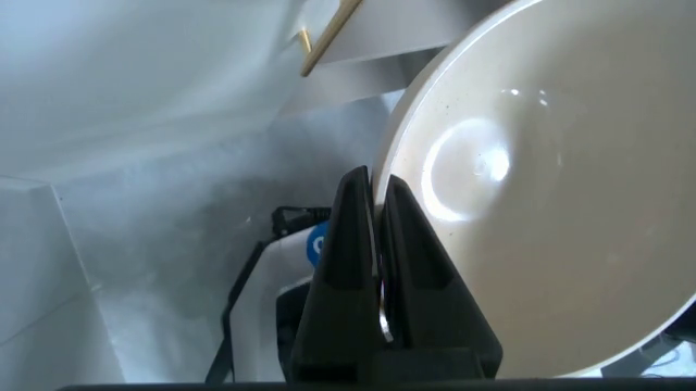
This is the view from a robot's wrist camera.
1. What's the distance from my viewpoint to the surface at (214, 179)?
797 mm
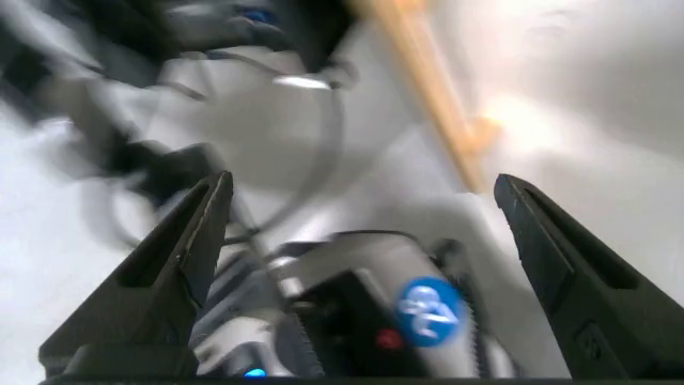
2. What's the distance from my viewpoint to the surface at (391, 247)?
684 mm
